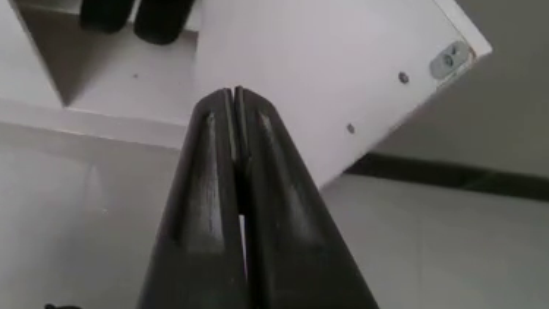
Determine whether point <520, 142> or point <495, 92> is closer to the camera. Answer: point <495, 92>
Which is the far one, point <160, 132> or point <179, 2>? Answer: point <160, 132>
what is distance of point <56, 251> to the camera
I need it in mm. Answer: 962
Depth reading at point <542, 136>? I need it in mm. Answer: 856
